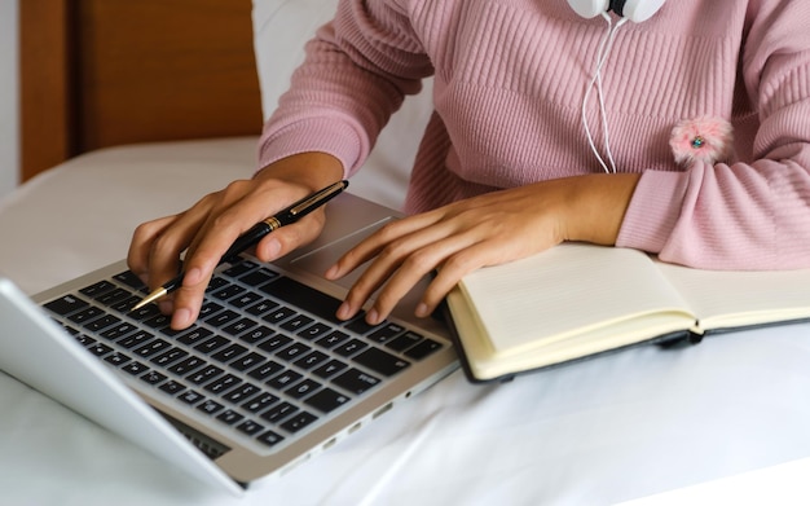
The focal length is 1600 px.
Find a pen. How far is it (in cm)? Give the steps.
Location: (260, 232)
Opposite edges: (131, 309), (348, 183)
Size in the image = √((348 − 131)² + (309 − 183)²) = 251 px
Physical size ≈ 15.5 cm
Distance from the camera = focal length × physical size ÷ size in the image = 1600 × 15.5 ÷ 251 = 98.8 cm
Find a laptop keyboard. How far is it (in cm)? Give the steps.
Location: (245, 350)
Opposite edges: (54, 319), (435, 350)
Size in the image = √((435 − 54)² + (350 − 319)²) = 382 px
Physical size ≈ 20.7 cm
Distance from the camera = focal length × physical size ÷ size in the image = 1600 × 20.7 ÷ 382 = 86.7 cm
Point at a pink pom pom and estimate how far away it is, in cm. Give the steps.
Location: (701, 140)
Opposite edges: (669, 145), (733, 136)
Size in the image = √((733 − 669)² + (145 − 136)²) = 65 px
Physical size ≈ 4.0 cm
Distance from the camera = focal length × physical size ÷ size in the image = 1600 × 4.0 ÷ 65 = 98.5 cm
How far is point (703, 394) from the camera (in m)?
0.83
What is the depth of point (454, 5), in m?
1.08
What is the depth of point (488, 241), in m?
0.91
